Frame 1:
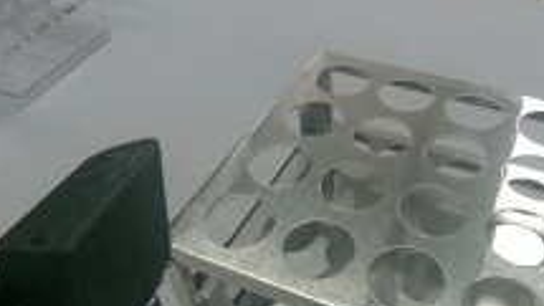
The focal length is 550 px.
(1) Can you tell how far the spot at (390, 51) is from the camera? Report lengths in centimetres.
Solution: Estimated at 33.6 centimeters.
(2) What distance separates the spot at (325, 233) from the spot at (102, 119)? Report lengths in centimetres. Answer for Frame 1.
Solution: Just about 20.1 centimeters.
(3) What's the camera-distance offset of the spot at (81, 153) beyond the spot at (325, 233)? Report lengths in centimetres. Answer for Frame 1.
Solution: Close to 14.7 centimeters.
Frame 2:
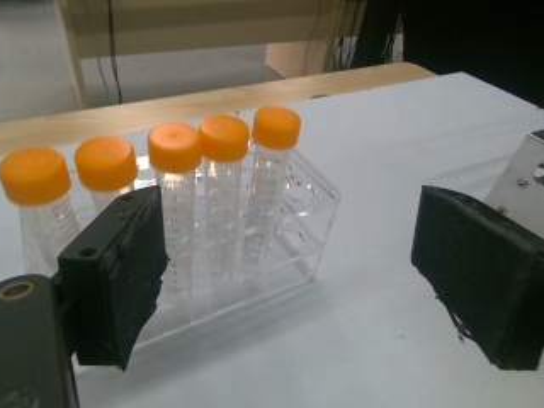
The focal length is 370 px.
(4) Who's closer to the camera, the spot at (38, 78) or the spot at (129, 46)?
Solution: Pretty sure it's the spot at (129, 46).
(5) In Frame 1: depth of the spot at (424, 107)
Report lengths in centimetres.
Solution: Around 17.7 centimeters.
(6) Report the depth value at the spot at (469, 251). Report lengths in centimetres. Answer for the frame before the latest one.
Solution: 13.2 centimeters, roughly.
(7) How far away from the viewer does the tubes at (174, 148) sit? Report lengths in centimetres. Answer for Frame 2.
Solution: It's about 13.6 centimeters away.
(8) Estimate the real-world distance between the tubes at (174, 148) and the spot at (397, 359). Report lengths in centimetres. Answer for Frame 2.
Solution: Around 17.3 centimeters.
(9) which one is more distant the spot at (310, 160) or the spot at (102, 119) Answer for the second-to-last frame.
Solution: The spot at (102, 119) is the more distant one.
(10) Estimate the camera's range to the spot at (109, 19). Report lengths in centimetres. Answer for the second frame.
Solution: The spot at (109, 19) sits about 125.6 centimeters away.
